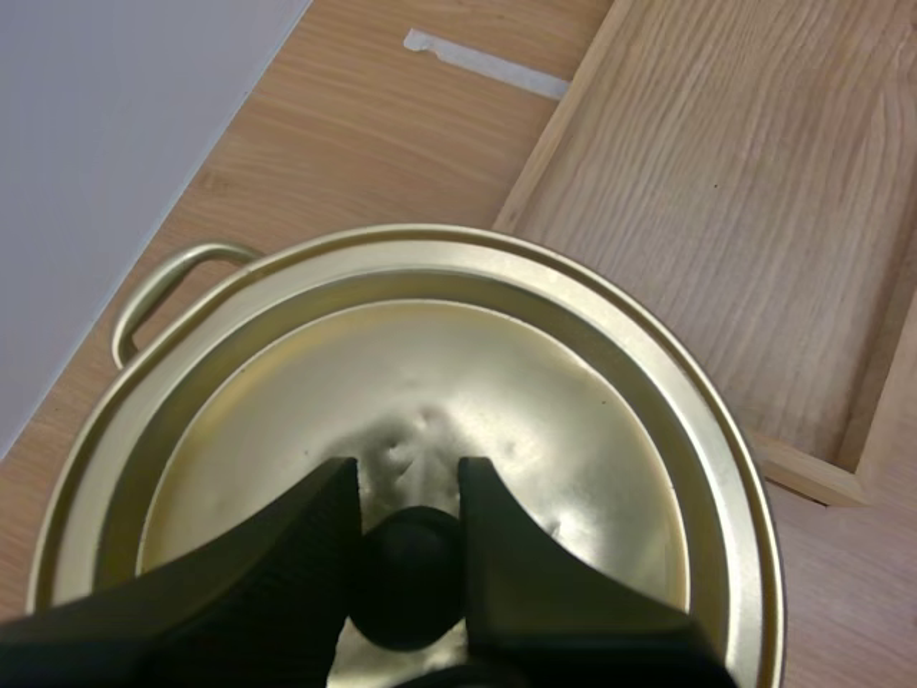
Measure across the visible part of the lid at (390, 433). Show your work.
True span ≈ 15.8 cm
Edges: (101, 402), (757, 473)
Span in the image = √((757 - 101)² + (473 - 402)²) = 660 px
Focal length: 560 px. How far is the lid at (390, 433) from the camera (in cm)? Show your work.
Distance from the camera = focal length · true span / span in the image = 560 · 15.8 / 660 = 13.4 cm
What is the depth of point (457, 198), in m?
0.252
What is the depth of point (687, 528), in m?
0.138
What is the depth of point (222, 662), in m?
0.064
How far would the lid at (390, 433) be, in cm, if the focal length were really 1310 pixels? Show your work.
Distance from the camera = focal length · true span / span in the image = 1310 · 15.8 / 660 = 31.4 cm
